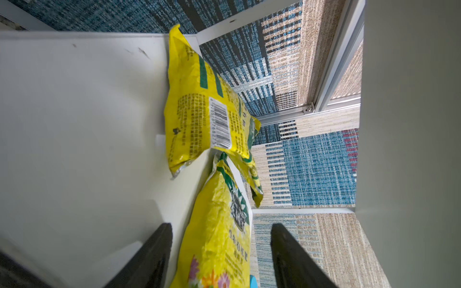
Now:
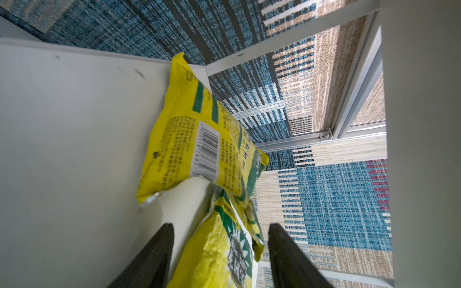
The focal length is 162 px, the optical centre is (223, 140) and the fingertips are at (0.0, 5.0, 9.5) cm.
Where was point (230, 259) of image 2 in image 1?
[232, 209]
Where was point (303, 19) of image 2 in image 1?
out of view
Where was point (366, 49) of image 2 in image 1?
[347, 24]
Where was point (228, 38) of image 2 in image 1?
[222, 12]
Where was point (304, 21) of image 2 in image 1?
out of view
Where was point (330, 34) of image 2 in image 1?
[315, 9]
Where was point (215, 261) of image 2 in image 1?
[223, 209]
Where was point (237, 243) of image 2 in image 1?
[236, 198]
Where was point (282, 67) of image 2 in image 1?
[271, 42]
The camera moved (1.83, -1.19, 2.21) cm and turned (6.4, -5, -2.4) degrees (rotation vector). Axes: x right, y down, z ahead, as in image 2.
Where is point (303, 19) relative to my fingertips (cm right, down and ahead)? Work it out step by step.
Same point in image 1: out of view, so can't triangulate
Estimated depth ≈ 19.8 cm
Right of the camera ≈ 9.9 cm
Down from the camera ≈ -14.0 cm
Offset = (right, down, depth) - fingertips = (9.9, -14.0, 19.8) - (0.0, 5.0, 9.5) = (9.9, -19.0, 10.3) cm
Between the fingers? no
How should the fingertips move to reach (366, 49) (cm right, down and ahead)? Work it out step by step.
Same point in image 1: (347, 24)
Lens distortion: small
With the camera's turn undone = (347, 24) rotated by (-6.4, 5, 2.4) degrees = (366, 48)
Disparity in y = 48 - 49 = -1 px, too small to triangulate
Estimated depth ≈ 20.4 cm
Right of the camera ≈ 18.3 cm
Down from the camera ≈ -10.7 cm
Offset = (right, down, depth) - fingertips = (18.3, -10.7, 20.4) - (0.0, 5.0, 9.5) = (18.3, -15.7, 10.9) cm
Between the fingers? no
